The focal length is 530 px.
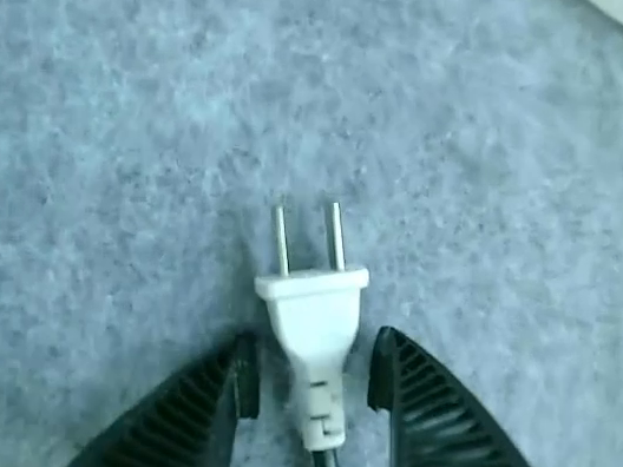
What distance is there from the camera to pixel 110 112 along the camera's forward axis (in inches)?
4.65

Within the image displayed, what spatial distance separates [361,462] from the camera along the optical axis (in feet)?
0.406

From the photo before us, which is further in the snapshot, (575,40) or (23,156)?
(575,40)

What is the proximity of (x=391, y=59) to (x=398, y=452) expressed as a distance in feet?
0.299

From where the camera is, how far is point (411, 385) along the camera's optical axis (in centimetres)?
10.1

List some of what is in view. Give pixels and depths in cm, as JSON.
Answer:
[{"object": "white two-prong plug", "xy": [314, 311], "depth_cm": 11.0}]

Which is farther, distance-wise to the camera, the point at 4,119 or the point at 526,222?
the point at 526,222

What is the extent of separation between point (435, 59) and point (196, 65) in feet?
0.194

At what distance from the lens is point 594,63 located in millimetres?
144

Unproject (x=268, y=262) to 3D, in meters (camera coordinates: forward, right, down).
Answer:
(0.123, -0.010, 0.007)

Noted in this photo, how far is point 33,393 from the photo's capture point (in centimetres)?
11.0

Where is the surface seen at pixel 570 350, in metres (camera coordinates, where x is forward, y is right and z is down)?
(0.138, 0.066, 0.030)

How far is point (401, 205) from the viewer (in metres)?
0.131

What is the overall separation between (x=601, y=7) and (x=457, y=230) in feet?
0.245

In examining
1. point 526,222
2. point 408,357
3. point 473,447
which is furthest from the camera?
point 526,222

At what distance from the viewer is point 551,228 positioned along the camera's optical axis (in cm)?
13.8

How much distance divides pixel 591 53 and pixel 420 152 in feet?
0.186

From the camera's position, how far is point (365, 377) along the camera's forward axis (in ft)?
0.415
